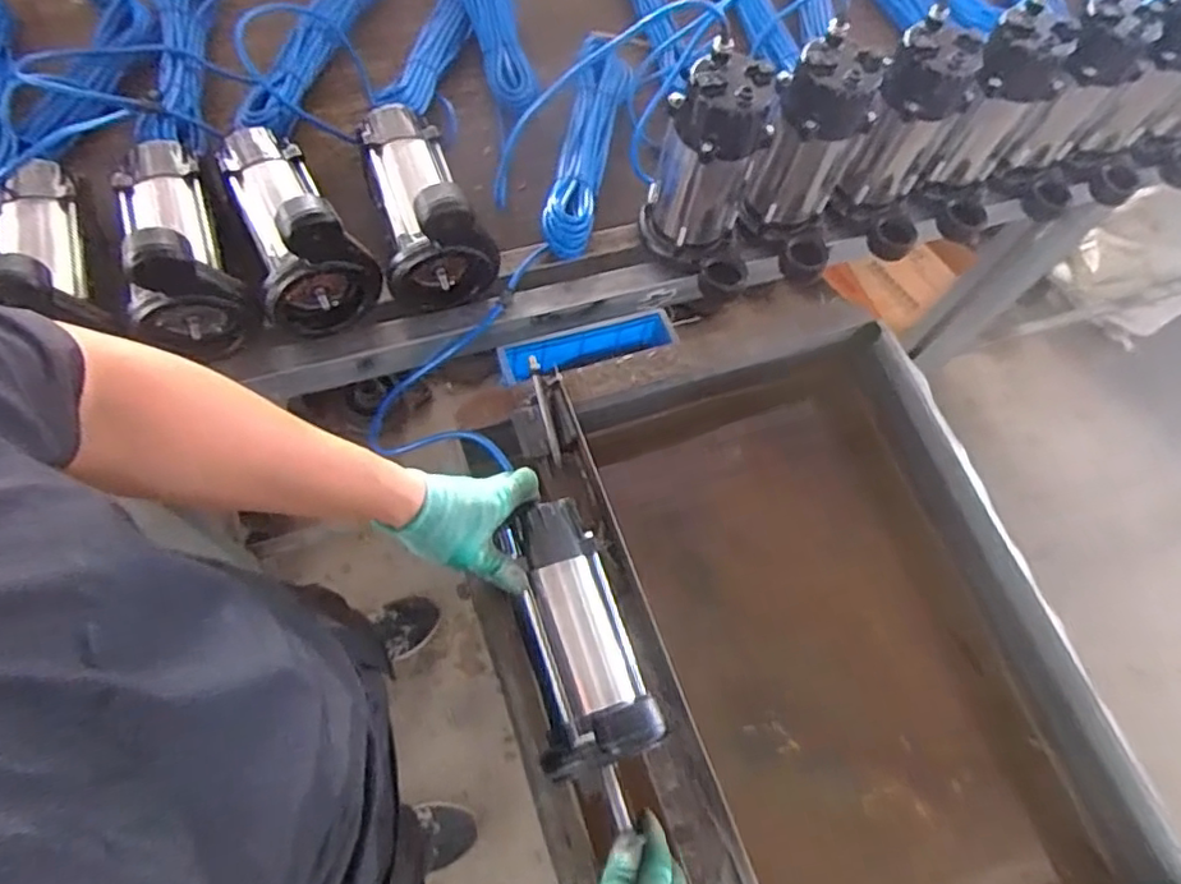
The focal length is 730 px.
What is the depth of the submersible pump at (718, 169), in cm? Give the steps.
Opposite edges: (751, 57), (702, 298)
Physical size ≈ 27.6 cm
Size in pixels = √((751 - 702)² + (298 - 57)²) = 246 px
Depth = focal length · physical size / size in pixels = 730 · 27.6 / 246 = 81.9 cm
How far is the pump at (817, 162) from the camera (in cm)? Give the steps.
Opposite edges: (847, 26), (770, 250)
Physical size ≈ 27.6 cm
Size in pixels = √((847 - 770)² + (250 - 26)²) = 237 px
Depth = focal length · physical size / size in pixels = 730 · 27.6 / 237 = 85.0 cm
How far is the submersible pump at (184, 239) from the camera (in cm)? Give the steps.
Opposite edges: (135, 145), (222, 357)
Physical size ≈ 23.9 cm
Size in pixels = √((222 - 135)² + (357 - 145)²) = 229 px
Depth = focal length · physical size / size in pixels = 730 · 23.9 / 229 = 76.2 cm
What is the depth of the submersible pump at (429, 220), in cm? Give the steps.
Opposite edges: (399, 104), (441, 310)
Physical size ≈ 23.9 cm
Size in pixels = √((441 - 399)² + (310 - 104)²) = 210 px
Depth = focal length · physical size / size in pixels = 730 · 23.9 / 210 = 83.1 cm
